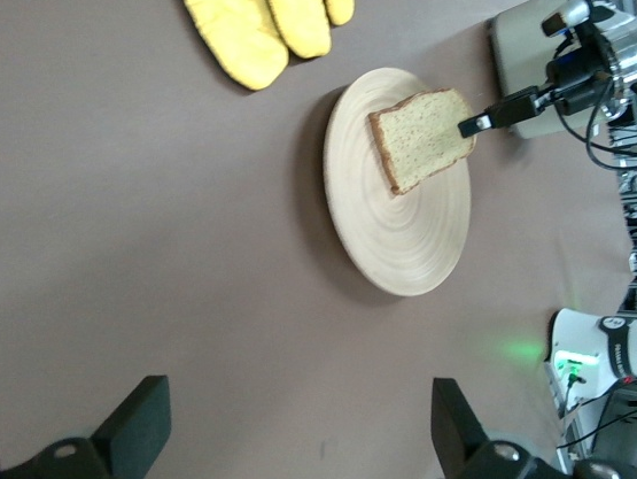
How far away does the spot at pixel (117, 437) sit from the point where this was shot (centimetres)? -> roughly 11.7 cm
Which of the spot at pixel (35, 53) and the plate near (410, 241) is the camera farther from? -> the plate near (410, 241)
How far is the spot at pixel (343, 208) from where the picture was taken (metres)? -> roughly 0.531 m
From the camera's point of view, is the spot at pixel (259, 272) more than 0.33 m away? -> yes
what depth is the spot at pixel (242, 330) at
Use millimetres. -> roughly 457 mm
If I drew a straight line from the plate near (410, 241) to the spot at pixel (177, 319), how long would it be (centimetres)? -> roughly 34.1 cm
